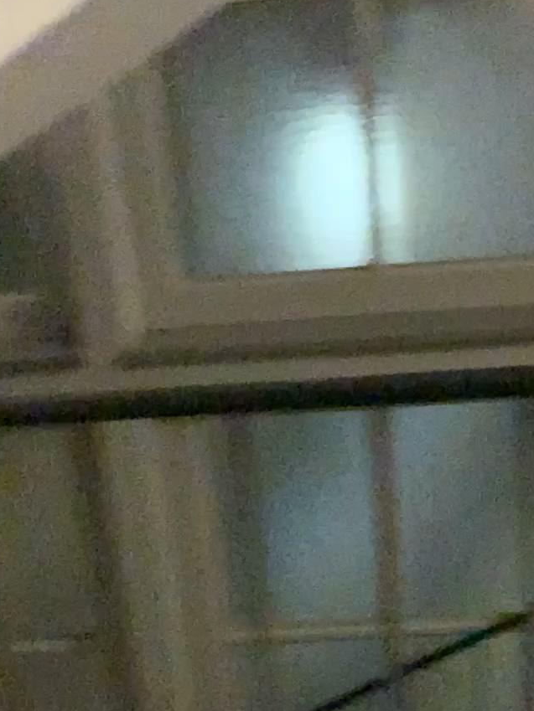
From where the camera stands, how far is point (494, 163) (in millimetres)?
3966

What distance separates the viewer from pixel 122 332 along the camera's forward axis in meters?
4.13

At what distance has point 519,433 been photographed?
14.2 ft

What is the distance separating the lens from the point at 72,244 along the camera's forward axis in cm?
404

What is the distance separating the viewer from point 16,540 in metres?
4.41

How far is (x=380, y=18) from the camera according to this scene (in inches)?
152

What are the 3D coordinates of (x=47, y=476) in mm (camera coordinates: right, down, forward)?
(-712, 396, 4348)

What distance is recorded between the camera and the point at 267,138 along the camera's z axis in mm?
4018

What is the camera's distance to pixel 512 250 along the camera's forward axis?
13.2ft

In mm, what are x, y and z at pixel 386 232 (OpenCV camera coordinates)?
(362, -370, 4079)

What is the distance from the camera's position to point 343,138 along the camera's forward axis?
13.1 feet
